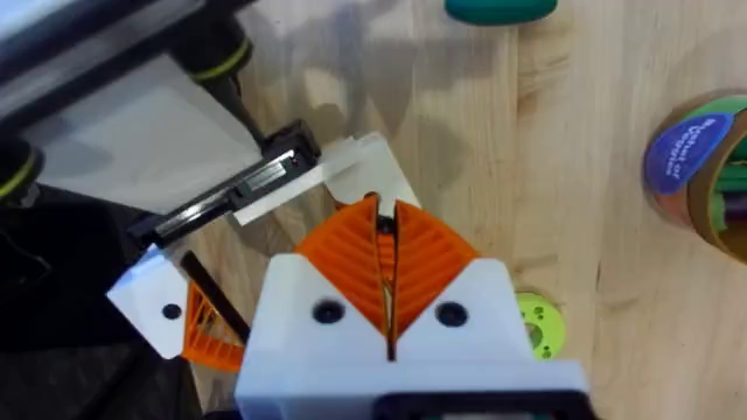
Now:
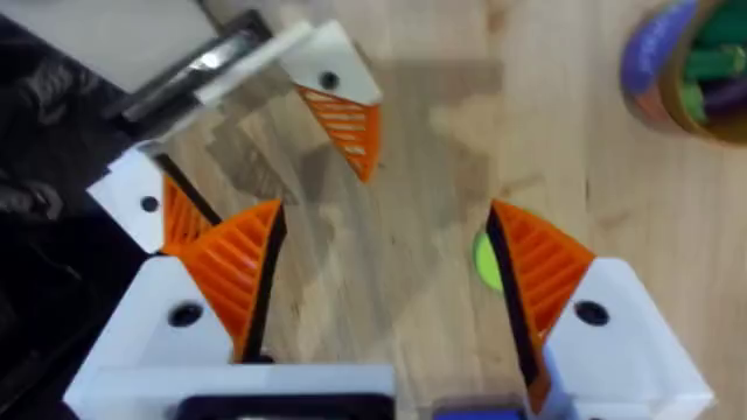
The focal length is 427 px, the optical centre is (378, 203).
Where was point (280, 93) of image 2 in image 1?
hidden
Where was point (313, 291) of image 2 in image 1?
hidden
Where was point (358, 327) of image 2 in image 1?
hidden
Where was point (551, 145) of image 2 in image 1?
[567, 228]
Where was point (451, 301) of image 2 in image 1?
hidden
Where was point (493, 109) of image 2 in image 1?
[513, 189]
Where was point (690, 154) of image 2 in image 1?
[701, 247]
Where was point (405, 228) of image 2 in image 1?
hidden
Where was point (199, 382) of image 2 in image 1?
on the gripper
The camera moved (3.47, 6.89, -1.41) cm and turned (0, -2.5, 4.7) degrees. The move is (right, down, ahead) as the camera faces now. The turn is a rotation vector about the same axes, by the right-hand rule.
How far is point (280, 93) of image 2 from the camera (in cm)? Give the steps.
Same point in image 1: hidden, so can't triangulate
Depth by eye ≈ 42.0 cm
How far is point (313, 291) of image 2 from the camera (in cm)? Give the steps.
Same point in image 1: hidden, so can't triangulate
Depth by eye ≈ 48.8 cm
